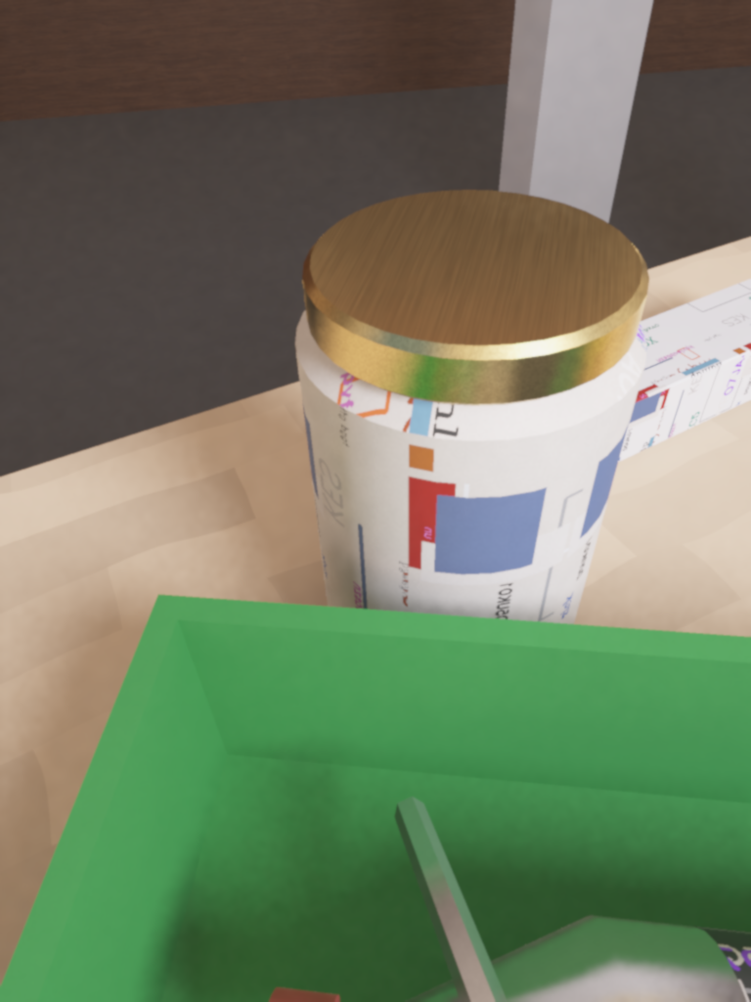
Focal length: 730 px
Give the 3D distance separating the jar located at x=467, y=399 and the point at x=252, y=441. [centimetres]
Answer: about 21.0 cm
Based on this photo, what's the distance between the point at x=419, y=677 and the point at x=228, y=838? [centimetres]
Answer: about 8.0 cm
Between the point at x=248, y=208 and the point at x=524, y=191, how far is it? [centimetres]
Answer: about 108.1 cm
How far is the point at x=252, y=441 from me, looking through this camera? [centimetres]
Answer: about 34.7 cm
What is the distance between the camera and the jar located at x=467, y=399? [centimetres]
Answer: about 15.3 cm
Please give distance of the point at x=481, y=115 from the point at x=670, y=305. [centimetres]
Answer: about 304.0 cm
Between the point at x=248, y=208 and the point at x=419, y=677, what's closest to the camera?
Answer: the point at x=419, y=677
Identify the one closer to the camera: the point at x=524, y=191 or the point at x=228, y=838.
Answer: the point at x=228, y=838
